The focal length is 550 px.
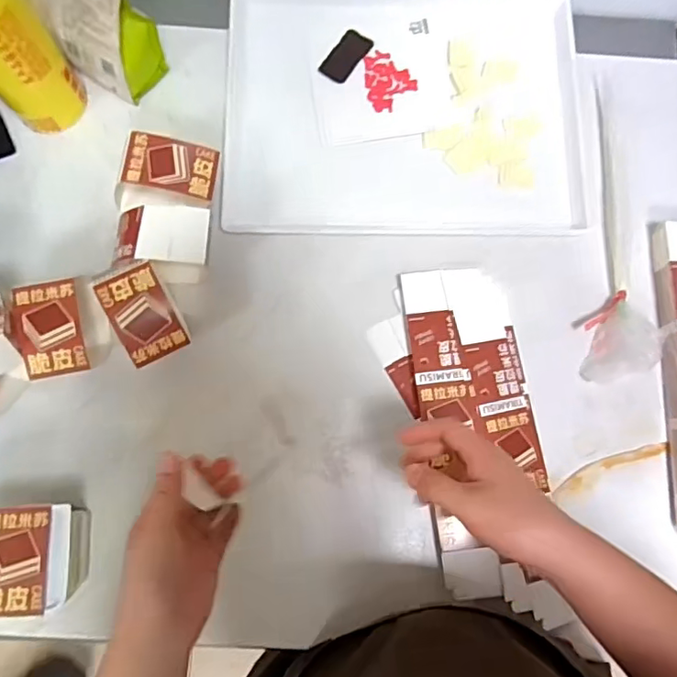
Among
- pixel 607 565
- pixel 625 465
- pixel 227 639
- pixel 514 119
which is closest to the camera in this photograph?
pixel 607 565

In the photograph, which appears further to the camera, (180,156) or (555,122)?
(555,122)

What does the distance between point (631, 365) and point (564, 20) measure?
445 mm

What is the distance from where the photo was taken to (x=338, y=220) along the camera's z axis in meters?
0.659

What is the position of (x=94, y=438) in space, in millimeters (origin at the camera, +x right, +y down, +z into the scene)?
(-268, 109, 606)

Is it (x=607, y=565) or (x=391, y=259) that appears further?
(x=391, y=259)

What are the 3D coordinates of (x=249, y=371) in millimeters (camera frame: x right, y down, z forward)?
(-101, 38, 625)

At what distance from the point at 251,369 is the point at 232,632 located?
27.0cm

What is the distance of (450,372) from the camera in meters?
0.606

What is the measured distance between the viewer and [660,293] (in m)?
0.642

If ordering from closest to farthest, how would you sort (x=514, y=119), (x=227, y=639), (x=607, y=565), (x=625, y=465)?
1. (x=607, y=565)
2. (x=227, y=639)
3. (x=625, y=465)
4. (x=514, y=119)

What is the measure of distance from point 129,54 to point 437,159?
37.5cm

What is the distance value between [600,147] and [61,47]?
2.129 feet

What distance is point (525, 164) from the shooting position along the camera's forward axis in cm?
66.8

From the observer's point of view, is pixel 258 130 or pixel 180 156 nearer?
pixel 180 156

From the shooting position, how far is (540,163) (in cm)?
66.6

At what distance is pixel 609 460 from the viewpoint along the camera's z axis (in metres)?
0.616

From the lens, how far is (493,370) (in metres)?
0.614

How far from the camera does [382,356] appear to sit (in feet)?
2.062

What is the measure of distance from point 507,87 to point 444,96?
0.080 metres

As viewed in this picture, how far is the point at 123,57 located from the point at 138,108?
6.8 centimetres

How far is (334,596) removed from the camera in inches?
22.29

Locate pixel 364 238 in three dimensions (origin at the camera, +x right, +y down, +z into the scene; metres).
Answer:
(0.031, -0.120, 0.661)
